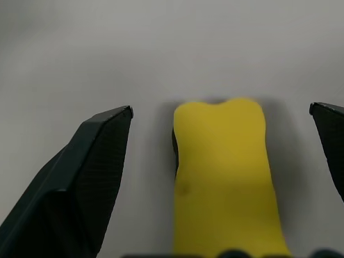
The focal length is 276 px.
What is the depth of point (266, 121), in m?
0.120
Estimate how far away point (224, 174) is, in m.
0.095
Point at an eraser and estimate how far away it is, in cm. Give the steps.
Pixel: (227, 175)
Opposite edges: (175, 178), (271, 177)
Size in pixels = sqrt((271 - 175)^2 + (178 - 177)^2) = 96 px
Actual size ≈ 3.4 cm
Distance = focal length * actual size / size in pixels = 276 * 3.4 / 96 = 9.8 cm
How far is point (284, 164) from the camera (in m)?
0.112
